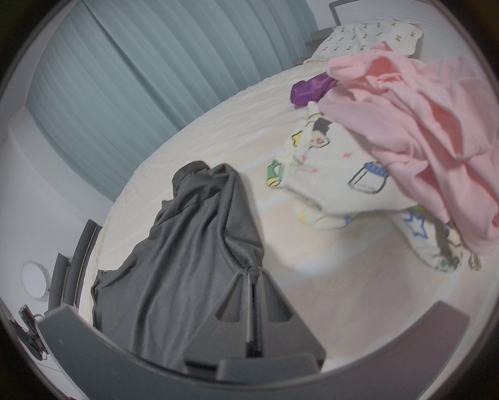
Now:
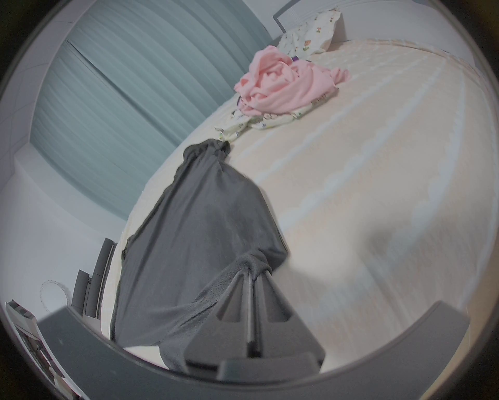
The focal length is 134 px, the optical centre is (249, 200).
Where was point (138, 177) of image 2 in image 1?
[130, 157]
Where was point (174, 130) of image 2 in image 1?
[178, 108]
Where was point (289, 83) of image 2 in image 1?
out of view
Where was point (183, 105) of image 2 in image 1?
[193, 79]
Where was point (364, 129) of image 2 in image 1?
out of view
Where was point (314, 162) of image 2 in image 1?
out of view
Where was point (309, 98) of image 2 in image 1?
out of view
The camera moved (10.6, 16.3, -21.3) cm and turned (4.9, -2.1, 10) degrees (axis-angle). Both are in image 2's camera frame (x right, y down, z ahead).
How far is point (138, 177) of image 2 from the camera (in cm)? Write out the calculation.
Same point in image 1: (130, 157)
Lens distortion: too large to triangulate
Depth ≈ 150.0 cm
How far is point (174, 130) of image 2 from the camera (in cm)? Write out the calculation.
Same point in image 1: (178, 108)
Lens distortion: too large to triangulate
Depth ≈ 129.9 cm
